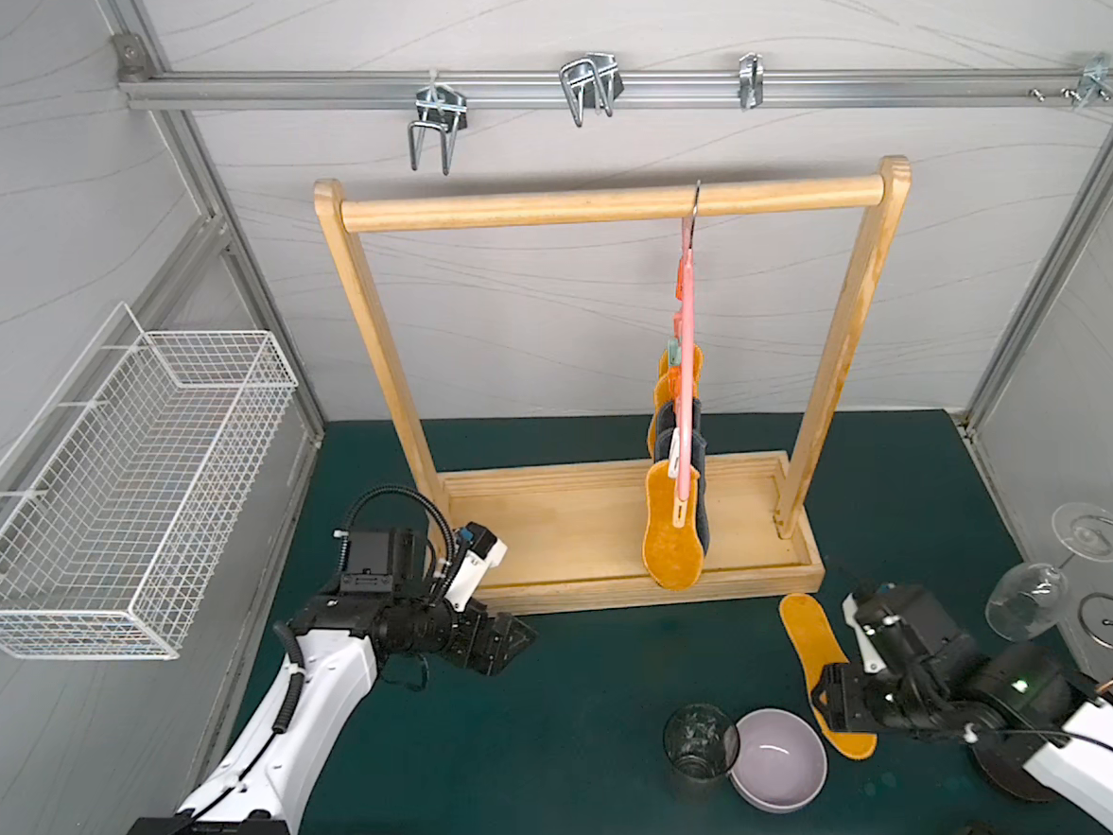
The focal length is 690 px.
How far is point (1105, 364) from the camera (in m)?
0.943
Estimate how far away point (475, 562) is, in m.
0.758
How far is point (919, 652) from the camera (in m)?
0.574
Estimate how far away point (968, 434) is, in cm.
126.1
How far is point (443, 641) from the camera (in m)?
0.727
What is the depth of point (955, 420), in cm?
126.1
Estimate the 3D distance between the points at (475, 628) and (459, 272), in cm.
59.0
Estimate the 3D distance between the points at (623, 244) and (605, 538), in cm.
45.1
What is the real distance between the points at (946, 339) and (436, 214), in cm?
88.1
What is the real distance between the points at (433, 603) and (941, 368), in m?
0.952
